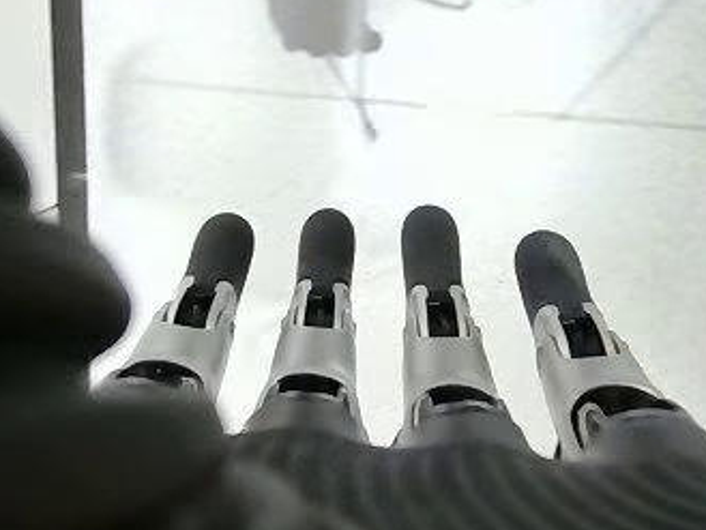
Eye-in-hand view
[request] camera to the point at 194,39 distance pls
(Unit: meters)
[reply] 0.528
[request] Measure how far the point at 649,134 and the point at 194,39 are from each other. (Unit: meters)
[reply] 0.387
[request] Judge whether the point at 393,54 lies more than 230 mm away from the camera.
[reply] yes
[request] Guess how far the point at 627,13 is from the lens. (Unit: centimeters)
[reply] 51.1
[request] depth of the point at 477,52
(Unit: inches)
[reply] 20.8
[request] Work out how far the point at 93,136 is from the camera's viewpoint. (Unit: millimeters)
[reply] 543
